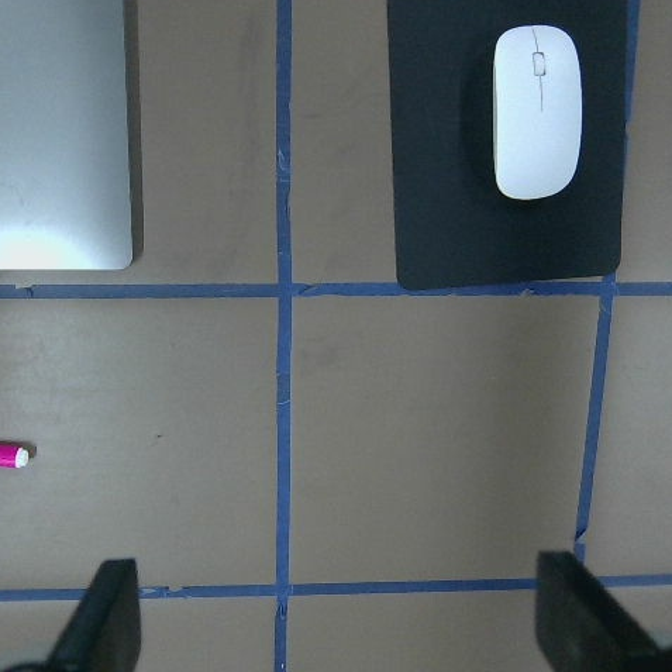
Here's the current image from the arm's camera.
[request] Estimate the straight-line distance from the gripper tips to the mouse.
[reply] About 36.9 cm.
